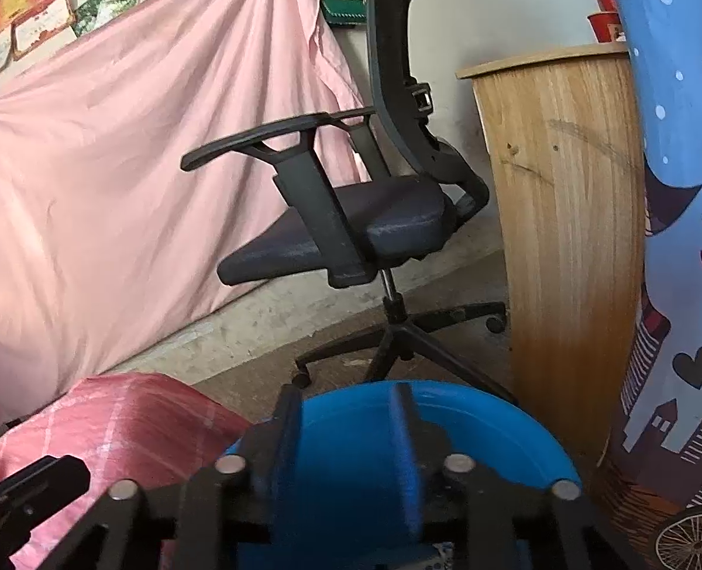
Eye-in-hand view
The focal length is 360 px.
The spot at (502, 334) — depth (centimetres)?
Answer: 98.5 cm
I wonder if the spot at (123, 227) is further away from the camera than the spot at (312, 414). Answer yes or no.
Answer: yes
How far is the spot at (94, 345) from me, looking through this camera (centimetres)?
Answer: 100.5 cm
How far off is the spot at (288, 37) from whoever took this picture (centimetres)?
Answer: 91.0 cm
